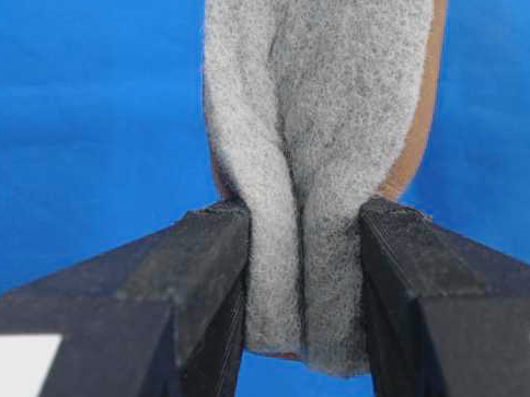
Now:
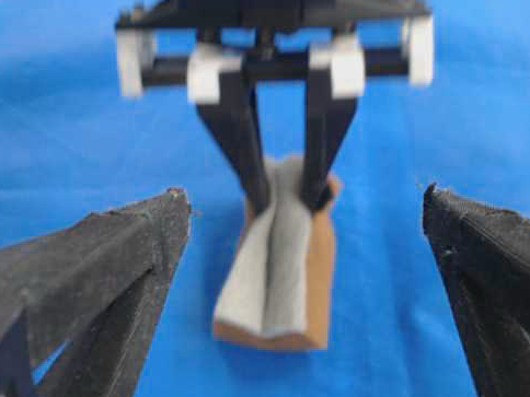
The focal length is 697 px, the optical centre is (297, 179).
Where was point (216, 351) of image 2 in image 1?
hidden
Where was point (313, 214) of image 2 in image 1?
moved
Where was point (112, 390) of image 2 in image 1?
on the gripper
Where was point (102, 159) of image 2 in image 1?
[44, 44]
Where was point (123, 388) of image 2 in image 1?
on the gripper
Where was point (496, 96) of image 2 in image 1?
out of view
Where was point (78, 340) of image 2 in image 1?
on the gripper
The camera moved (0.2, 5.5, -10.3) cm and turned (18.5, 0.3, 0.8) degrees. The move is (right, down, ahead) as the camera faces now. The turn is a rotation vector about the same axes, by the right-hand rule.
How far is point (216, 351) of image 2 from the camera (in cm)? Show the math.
Same point in image 1: hidden, so can't triangulate
Estimated depth ~ 35.4 cm
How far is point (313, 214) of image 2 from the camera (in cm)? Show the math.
Same point in image 1: it moved, so can't triangulate
Estimated depth ~ 31.9 cm
